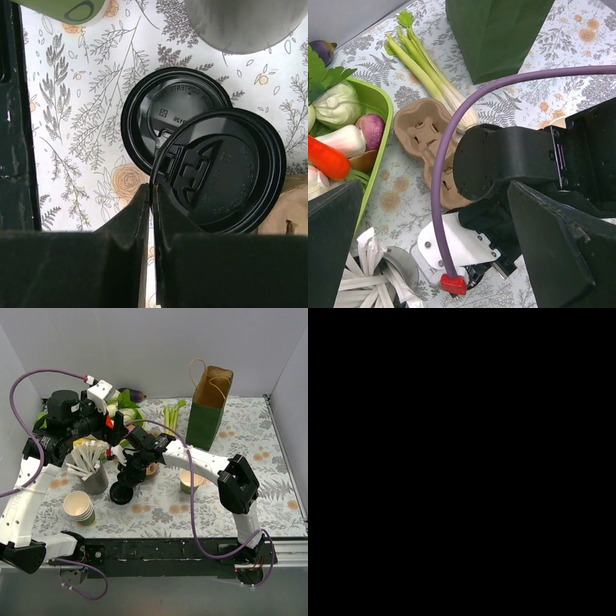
> Which way is the cardboard cup carrier at (423,135), left or right of the gripper jaws? Answer in a sentence.
The side of the gripper that the cardboard cup carrier at (423,135) is on is the left.
> How far in the gripper's pointing direction does the green vegetable basket at (382,109) lie beyond the fingertips? A rough figure will do. Answer in a sentence.
Measured along the approach axis, the fingertips are short of the green vegetable basket at (382,109) by 33 centimeters.
> Forward distance along the gripper's pointing direction, fingertips to the cardboard cup carrier at (423,135)? A rough figure will do. Answer in a sentence.
The gripper's remaining advance to be level with the cardboard cup carrier at (423,135) is 26 centimeters.
> Left or right of the gripper: the green vegetable basket at (382,109)? Answer in a sentence.
To grasp the green vegetable basket at (382,109), the jaws have to slide left.
